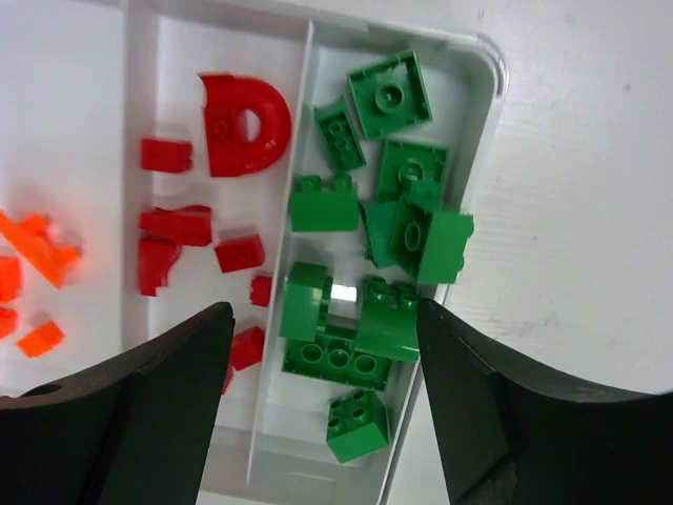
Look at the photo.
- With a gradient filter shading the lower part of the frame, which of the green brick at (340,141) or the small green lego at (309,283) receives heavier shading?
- The small green lego
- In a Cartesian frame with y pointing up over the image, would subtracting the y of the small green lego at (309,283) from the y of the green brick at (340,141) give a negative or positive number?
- Positive
